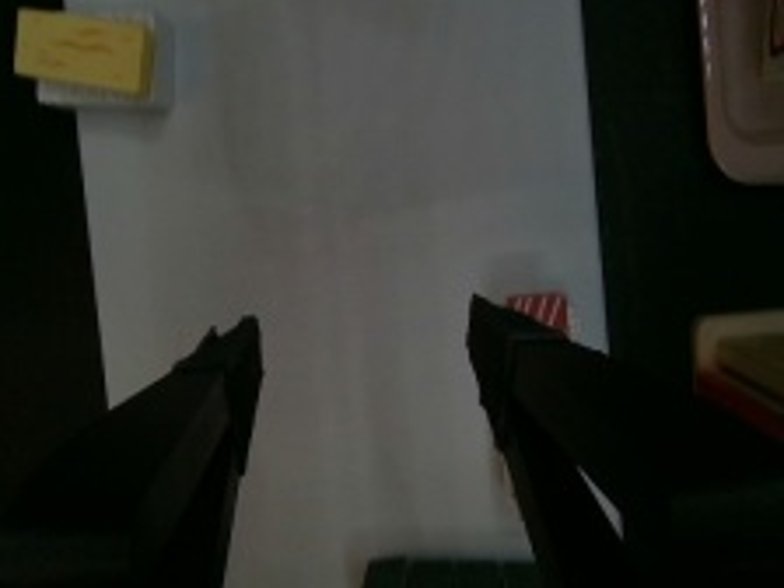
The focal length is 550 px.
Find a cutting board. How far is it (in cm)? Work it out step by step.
Location: (327, 138)
Edge pixels: (91, 268), (596, 226)
Size in the image = sqrt((596 - 91)**2 + (268 - 226)**2) = 507 px
True size ~ 27.3 cm
Depth = focal length * true size / size in the image = 550 * 27.3 / 507 = 29.6 cm
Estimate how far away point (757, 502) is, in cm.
7.1
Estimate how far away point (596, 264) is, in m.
0.268
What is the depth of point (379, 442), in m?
0.289
